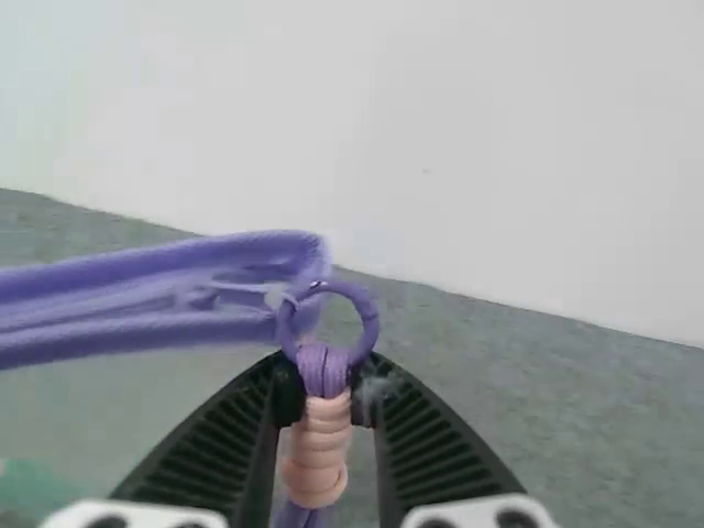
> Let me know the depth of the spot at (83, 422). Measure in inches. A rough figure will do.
12
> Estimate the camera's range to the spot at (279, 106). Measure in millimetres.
470
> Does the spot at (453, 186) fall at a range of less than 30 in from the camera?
yes
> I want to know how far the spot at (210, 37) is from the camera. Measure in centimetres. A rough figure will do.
44
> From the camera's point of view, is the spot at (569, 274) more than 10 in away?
yes
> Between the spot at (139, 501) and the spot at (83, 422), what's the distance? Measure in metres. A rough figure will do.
0.29
